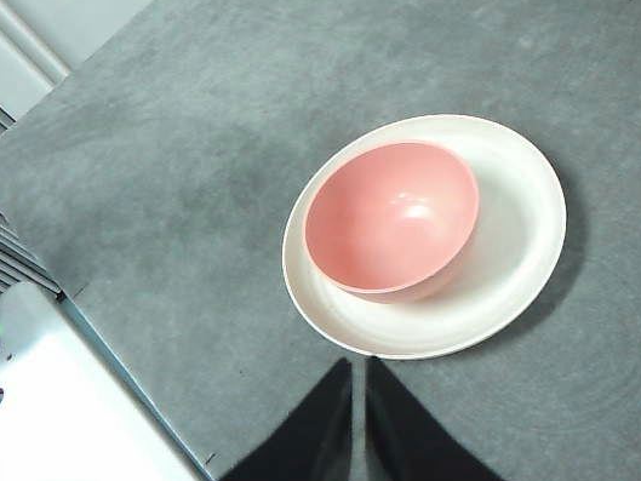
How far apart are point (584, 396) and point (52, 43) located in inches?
55.28

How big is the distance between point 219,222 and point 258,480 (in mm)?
428

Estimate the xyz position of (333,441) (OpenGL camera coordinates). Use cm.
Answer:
(0.2, -3.3, -8.8)

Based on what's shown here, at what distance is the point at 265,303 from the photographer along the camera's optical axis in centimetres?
42.7

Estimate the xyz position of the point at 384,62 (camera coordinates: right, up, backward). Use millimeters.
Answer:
(62, 171, -522)

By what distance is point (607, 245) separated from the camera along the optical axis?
0.342 meters

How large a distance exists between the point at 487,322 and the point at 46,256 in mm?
436

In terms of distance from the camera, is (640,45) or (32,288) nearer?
(640,45)

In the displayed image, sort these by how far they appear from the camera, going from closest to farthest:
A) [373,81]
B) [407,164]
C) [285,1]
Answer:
[407,164]
[373,81]
[285,1]

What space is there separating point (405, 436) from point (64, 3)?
146.4cm

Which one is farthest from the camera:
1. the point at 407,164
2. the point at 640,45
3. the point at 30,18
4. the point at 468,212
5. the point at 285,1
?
the point at 30,18

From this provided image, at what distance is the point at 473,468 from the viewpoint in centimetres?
7.6

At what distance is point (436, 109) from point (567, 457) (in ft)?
0.958

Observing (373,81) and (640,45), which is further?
(373,81)

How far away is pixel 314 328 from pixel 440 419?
115mm

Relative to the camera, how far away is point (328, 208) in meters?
0.394

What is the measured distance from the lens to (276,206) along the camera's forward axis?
1.564 feet

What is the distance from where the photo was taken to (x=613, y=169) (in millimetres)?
369

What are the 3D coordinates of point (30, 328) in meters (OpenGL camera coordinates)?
(-0.256, -0.079, -0.505)

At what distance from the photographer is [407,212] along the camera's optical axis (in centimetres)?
40.2

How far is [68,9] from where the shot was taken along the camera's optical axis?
130.7cm

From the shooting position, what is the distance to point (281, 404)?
0.377 metres

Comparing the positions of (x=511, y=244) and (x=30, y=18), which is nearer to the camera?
(x=511, y=244)
